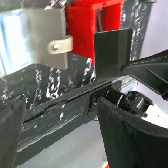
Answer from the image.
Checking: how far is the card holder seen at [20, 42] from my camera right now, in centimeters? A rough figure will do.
Maybe 27 cm.
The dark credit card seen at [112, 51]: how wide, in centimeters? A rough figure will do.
It measures about 5 cm.
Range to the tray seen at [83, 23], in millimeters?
Depth: 318 mm.
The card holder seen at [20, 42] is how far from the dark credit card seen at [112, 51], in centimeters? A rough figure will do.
15 cm or so.
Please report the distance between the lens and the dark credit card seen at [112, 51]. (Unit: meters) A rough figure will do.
It's about 0.24 m away.
